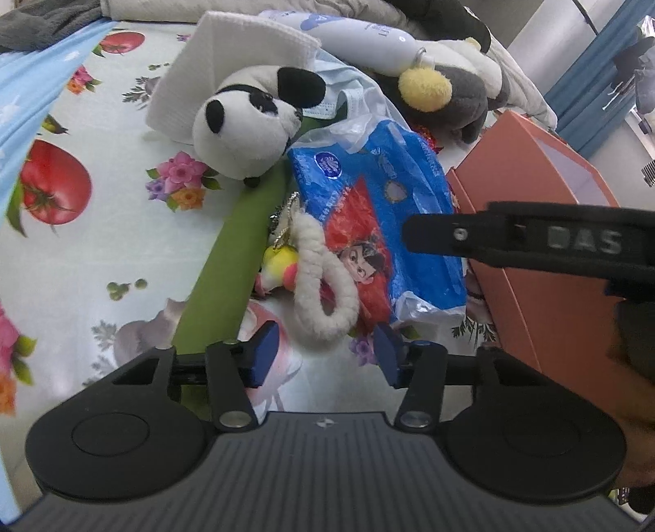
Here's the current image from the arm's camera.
1. Please tell me the depth of the panda plush at [245, 127] as seen from the camera. (Unit: m) Return JSON.
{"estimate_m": 0.156}
2. What's the camera depth reading for the long green plush at [229, 269] (m)? Return JSON.
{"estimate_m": 0.169}
3. Identify whichever of the white folded towel at [229, 53] and point [384, 454] lies farther from the camera. Return JSON.
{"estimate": "white folded towel at [229, 53]"}
4. depth of point [260, 370]
(Unit: m) Return JSON.
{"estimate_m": 0.102}
5. How far is point [217, 413] from where the picture was taken (m)? Return JSON.
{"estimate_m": 0.059}
6. Estimate the distance that separates the long green plush at [229, 269] and the panda plush at [245, 127]. (Unit: m) Return JSON.
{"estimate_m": 0.081}
